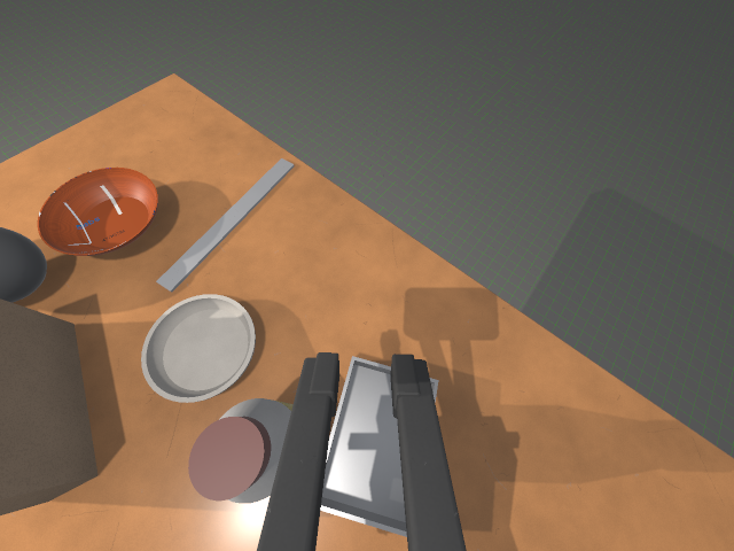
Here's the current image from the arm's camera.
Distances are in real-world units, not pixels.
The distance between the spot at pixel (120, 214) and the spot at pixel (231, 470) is 301 millimeters.
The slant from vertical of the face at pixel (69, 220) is 49 deg.
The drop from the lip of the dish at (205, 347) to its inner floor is 13 millimeters.
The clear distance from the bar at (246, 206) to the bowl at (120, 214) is 37 millimeters.
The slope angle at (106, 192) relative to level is 40 deg.
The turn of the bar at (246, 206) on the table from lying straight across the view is 59 deg.
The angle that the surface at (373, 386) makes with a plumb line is 90 deg.
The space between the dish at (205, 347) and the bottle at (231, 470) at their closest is 31 millimeters.
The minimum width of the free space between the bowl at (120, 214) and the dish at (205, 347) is 75 millimeters.
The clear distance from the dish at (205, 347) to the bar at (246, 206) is 26 millimeters.
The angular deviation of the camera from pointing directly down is 25 deg.
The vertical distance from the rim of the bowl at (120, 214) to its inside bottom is 21 millimeters.
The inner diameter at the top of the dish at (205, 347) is 81 millimeters.
